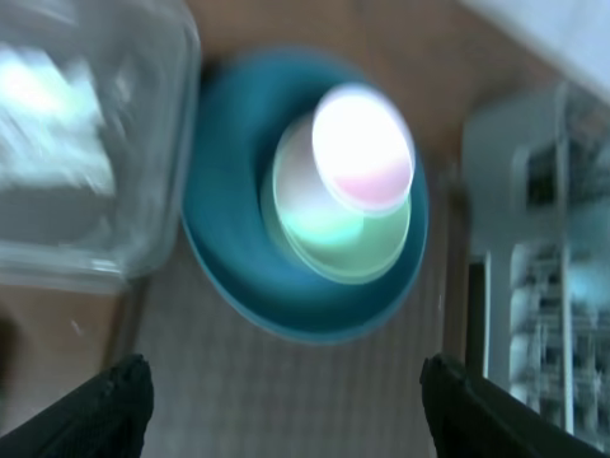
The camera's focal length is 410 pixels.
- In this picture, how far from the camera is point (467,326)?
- 39.2 centimeters
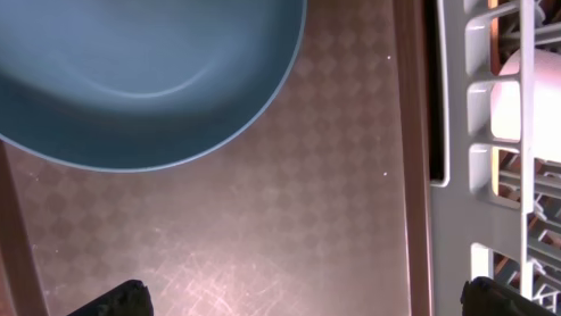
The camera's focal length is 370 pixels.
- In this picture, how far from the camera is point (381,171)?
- 29.0 centimeters
